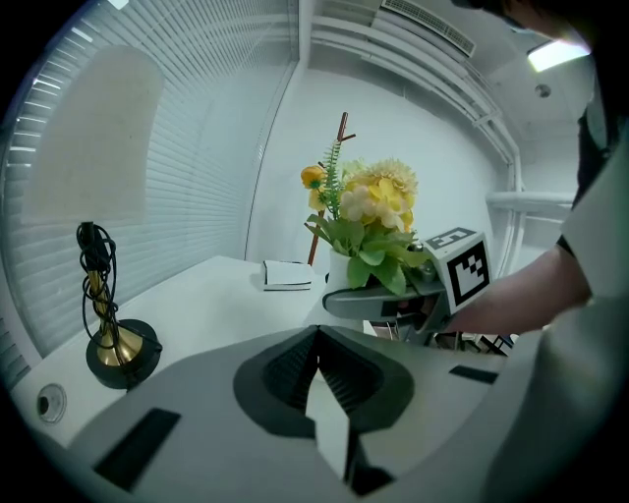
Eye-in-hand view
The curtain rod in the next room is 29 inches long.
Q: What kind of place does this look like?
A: It looks like an indoor room with white walls and window blinds.
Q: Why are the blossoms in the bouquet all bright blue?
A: They aren't blue; they're yellow, cream and orange.
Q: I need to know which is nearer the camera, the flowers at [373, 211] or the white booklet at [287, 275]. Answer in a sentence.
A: The flowers are closer.
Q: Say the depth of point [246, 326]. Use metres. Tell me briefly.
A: Roughly 0.275 metres.
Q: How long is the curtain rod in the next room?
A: The curtain rod in the next room is 29 inches long.
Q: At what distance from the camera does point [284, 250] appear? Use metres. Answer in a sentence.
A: It's about 1.265 metres away.
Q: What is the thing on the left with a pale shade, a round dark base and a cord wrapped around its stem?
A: It is a table lamp with its cord wound around the stem.
